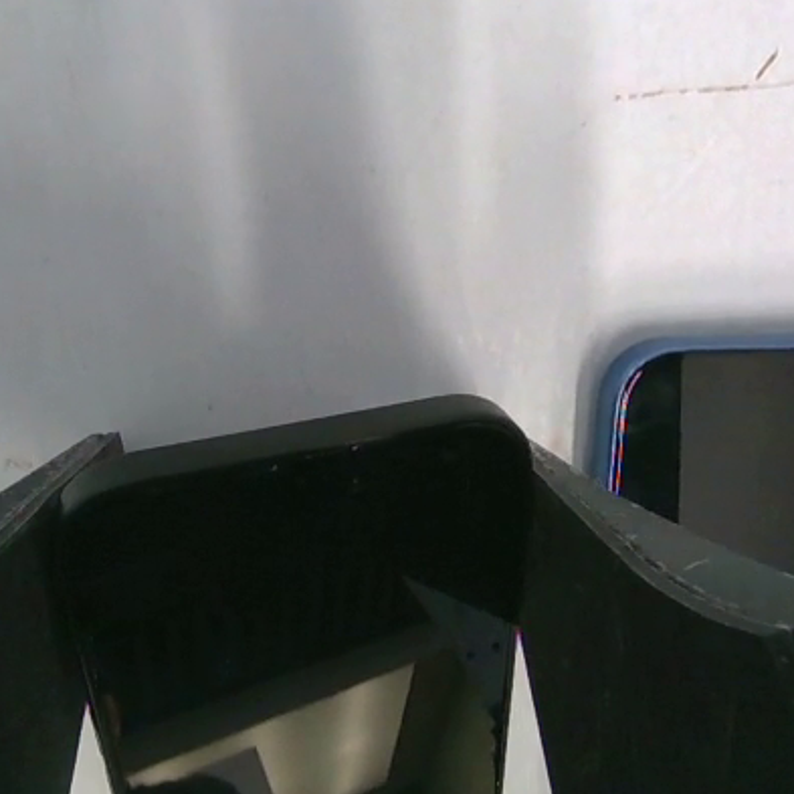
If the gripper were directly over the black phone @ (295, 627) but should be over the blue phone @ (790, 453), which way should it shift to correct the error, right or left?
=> right
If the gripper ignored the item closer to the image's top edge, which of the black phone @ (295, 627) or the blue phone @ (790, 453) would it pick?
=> the black phone
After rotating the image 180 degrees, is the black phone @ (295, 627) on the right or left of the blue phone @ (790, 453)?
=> right
